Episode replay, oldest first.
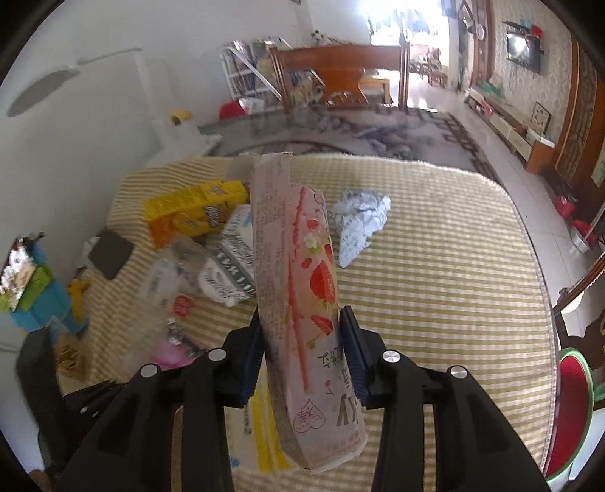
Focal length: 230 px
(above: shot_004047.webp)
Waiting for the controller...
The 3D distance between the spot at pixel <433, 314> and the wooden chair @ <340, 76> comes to 68 cm.
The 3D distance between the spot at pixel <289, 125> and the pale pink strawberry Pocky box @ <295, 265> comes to 53 cm.
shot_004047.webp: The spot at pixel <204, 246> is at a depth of 30 cm.
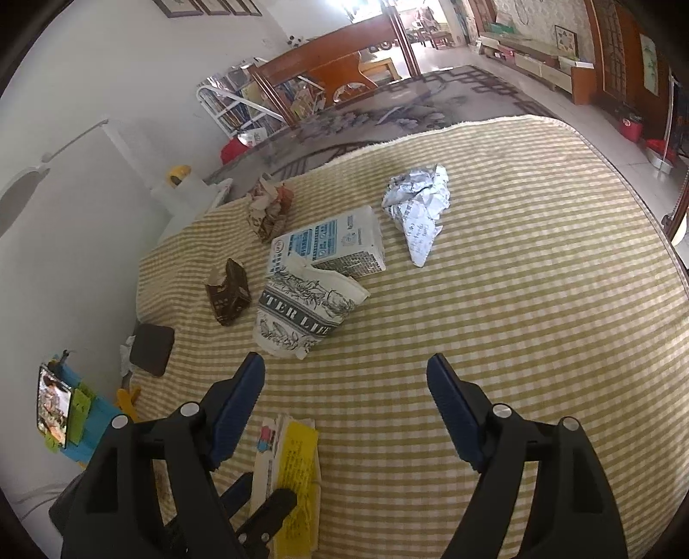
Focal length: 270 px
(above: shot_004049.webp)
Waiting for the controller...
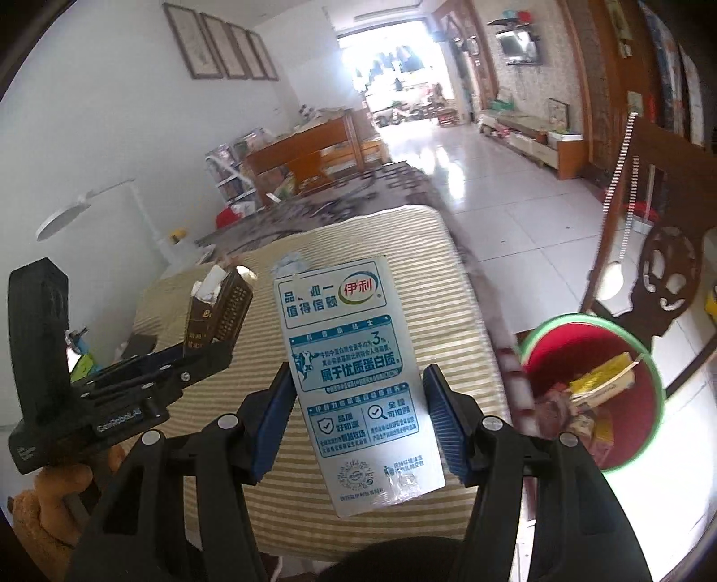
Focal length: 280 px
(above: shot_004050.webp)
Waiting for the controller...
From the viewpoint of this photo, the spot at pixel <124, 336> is 59 cm away.
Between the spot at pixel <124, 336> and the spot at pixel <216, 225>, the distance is 74 cm.
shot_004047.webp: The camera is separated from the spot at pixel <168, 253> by 22 cm.
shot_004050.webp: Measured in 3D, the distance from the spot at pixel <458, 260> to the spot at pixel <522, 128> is 299 cm.
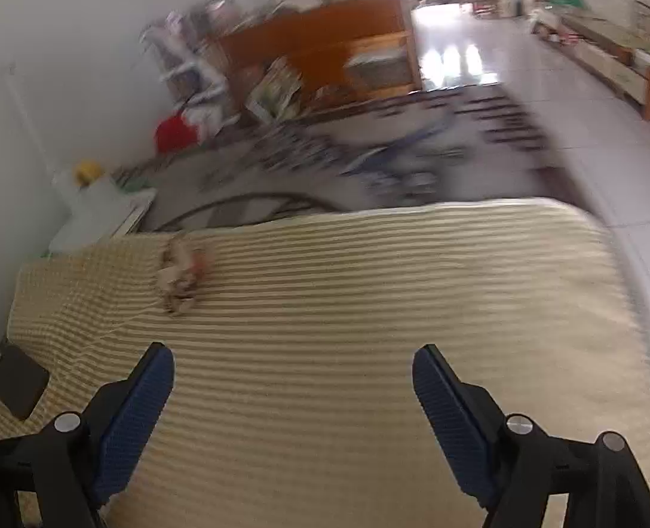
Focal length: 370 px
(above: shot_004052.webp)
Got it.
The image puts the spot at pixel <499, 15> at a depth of 354 cm.
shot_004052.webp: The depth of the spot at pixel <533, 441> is 7 cm.
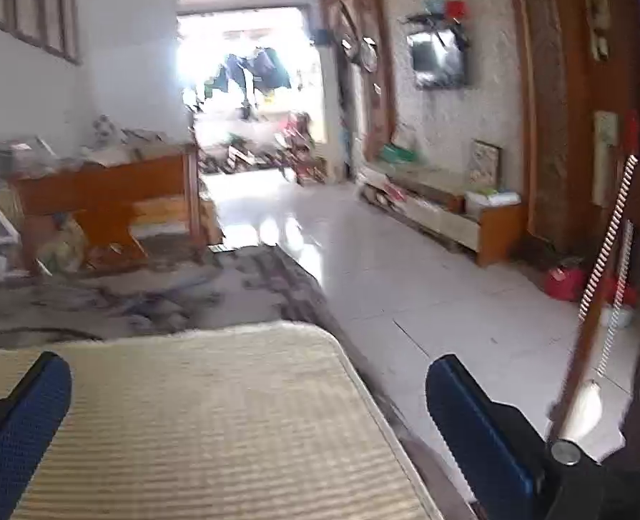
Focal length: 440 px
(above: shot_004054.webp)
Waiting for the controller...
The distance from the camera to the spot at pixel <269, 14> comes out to 498 cm.
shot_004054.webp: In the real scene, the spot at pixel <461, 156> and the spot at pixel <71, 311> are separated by 315 cm, point to point.
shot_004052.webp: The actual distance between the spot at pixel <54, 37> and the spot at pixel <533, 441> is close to 105 cm.
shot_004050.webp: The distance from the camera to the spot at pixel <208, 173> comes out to 113 cm.
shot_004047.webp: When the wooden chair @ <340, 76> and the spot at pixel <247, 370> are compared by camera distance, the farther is the wooden chair @ <340, 76>.
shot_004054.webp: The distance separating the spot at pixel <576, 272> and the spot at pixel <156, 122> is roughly 335 cm.
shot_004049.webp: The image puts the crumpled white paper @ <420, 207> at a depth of 20 cm.
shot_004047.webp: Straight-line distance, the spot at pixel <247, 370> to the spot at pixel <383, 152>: 42 cm.
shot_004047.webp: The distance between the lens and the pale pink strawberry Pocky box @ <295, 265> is 10 cm.
